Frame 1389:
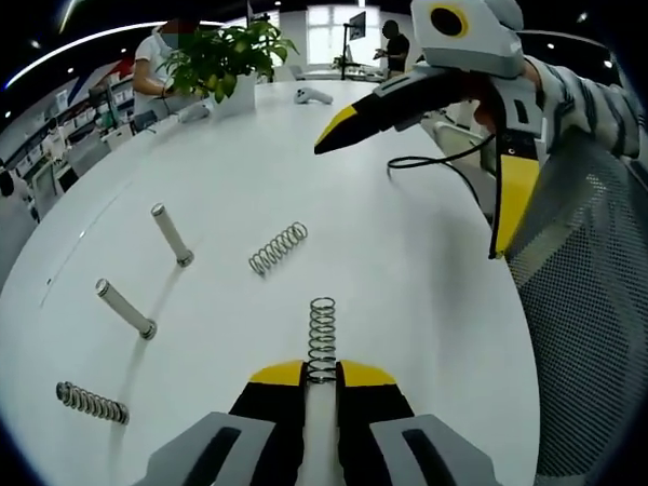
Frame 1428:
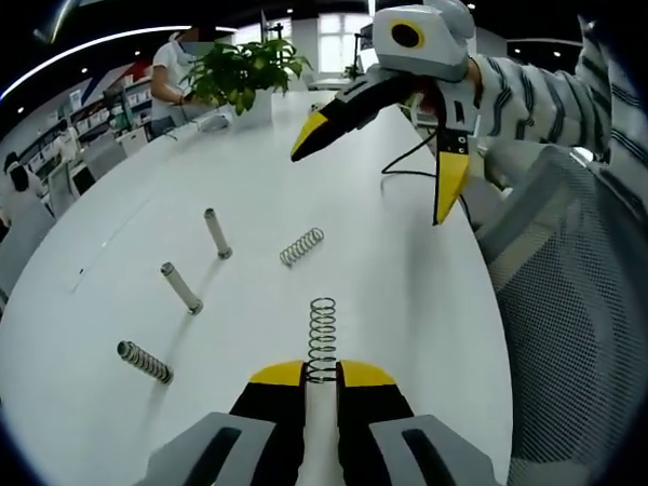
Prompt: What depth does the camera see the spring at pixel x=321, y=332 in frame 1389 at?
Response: 13.3 cm

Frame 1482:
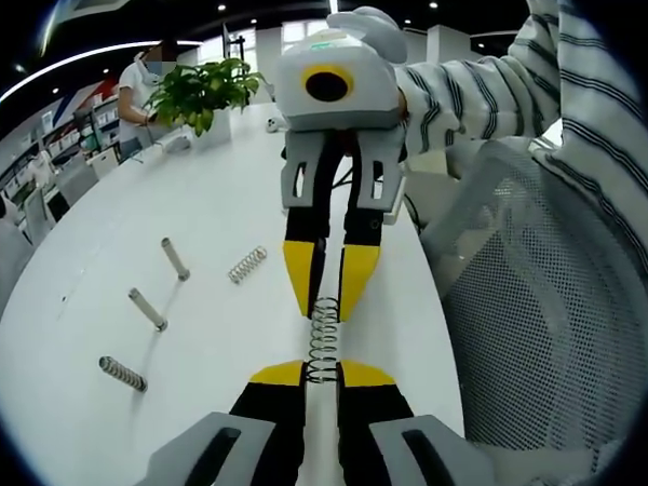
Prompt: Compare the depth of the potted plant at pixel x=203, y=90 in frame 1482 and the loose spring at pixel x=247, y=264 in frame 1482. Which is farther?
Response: the potted plant

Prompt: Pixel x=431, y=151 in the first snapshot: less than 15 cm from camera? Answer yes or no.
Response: no

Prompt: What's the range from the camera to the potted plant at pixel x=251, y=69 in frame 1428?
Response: 50.0 cm

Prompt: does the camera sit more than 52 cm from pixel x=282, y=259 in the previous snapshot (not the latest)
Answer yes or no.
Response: no

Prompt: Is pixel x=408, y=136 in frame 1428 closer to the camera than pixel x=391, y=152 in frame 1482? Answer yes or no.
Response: no

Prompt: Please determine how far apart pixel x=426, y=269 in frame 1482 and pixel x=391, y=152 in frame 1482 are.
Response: 16.6 cm

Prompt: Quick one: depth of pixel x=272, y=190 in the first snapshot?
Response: 24.8 cm

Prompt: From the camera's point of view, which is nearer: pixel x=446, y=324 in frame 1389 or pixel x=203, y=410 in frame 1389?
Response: pixel x=203, y=410 in frame 1389

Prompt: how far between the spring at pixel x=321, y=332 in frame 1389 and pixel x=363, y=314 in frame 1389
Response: 3.0 cm

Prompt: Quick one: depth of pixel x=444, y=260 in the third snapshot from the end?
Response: 17.4 cm

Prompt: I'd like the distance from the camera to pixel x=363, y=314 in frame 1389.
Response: 14.1 cm

